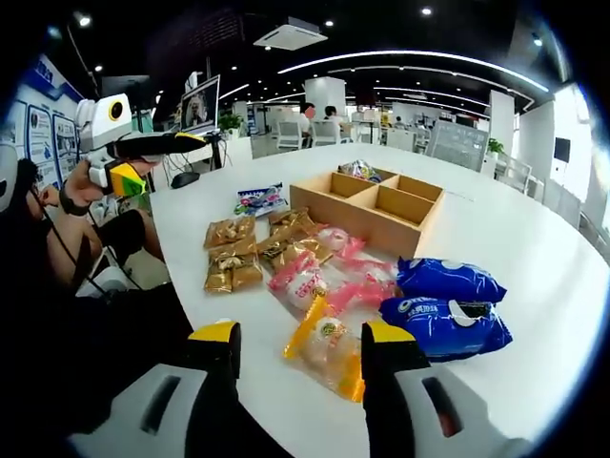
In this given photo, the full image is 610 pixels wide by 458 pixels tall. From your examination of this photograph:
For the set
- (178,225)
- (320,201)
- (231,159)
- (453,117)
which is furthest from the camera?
(453,117)

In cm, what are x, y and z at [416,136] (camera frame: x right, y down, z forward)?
(300.8, -249.9, 416.3)

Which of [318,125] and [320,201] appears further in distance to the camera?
[318,125]

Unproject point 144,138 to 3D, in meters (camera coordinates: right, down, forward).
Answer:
(-0.218, -0.131, 0.192)

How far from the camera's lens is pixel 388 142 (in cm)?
460.1

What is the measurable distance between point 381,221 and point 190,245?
9.92 inches

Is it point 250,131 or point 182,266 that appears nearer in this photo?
point 182,266

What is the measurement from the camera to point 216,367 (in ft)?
0.209

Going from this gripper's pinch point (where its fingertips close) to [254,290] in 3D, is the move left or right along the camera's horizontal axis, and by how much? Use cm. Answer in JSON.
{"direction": "left", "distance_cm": 5.7}

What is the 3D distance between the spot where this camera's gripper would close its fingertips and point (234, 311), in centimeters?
8.0

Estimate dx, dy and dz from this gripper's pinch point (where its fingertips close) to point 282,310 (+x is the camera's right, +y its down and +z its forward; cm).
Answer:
(-2.8, 1.2, 3.7)

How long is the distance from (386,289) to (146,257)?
6.480ft

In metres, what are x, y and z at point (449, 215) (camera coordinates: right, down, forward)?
(0.278, -0.034, 0.302)

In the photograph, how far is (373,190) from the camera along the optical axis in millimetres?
287

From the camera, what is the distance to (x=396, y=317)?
0.120 meters

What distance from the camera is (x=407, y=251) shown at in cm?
19.8

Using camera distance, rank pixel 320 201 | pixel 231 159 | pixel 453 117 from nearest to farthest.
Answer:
pixel 320 201 → pixel 231 159 → pixel 453 117

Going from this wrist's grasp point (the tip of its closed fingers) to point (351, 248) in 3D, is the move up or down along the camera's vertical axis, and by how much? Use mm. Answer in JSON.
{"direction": "up", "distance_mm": 39}

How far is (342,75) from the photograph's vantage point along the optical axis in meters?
4.315

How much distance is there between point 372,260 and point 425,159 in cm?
85.5

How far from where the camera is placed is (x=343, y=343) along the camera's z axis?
111mm

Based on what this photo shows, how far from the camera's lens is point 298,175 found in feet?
1.666

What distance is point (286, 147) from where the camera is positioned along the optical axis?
3.442m

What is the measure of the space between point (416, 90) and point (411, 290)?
6.551 metres

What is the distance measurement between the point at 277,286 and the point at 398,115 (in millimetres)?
6011

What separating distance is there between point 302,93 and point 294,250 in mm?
5945

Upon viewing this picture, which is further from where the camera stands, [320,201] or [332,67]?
[332,67]
